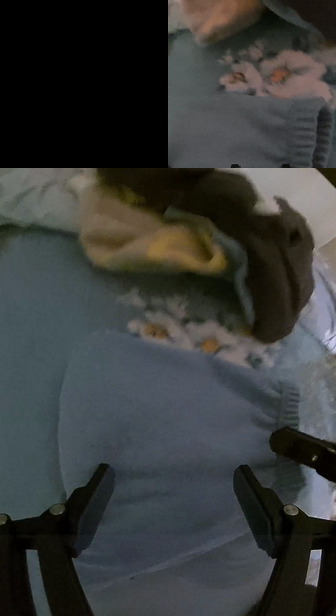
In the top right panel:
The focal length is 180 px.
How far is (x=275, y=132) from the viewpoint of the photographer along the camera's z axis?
0.155 meters

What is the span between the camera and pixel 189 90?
29.5cm

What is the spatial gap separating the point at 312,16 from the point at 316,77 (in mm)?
67

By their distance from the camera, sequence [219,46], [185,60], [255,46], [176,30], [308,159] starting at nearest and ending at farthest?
[308,159]
[255,46]
[219,46]
[185,60]
[176,30]

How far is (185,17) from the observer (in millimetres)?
315

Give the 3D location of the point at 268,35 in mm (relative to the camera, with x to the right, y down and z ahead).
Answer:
(24, -72, 254)

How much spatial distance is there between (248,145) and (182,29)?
1.082 feet

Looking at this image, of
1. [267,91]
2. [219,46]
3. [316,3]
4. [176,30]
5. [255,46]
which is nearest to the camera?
[316,3]

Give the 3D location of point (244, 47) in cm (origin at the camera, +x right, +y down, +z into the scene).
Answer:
(-1.2, -5.6, 27.0)

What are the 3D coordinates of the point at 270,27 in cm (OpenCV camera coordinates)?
(2.6, -8.5, 25.9)

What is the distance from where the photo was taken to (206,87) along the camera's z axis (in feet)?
0.898

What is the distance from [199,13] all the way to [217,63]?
0.103 m

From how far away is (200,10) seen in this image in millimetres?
297

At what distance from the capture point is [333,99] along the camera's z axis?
0.165 meters

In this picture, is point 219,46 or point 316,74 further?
point 219,46

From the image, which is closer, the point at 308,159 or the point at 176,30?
the point at 308,159

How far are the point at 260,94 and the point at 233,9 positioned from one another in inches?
4.30

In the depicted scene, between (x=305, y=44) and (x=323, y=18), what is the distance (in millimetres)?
53

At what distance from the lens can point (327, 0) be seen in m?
0.151

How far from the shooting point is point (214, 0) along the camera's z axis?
28.3 cm

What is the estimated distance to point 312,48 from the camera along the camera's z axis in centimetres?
20.5

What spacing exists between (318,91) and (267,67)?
7.6cm

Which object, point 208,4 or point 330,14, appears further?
point 208,4
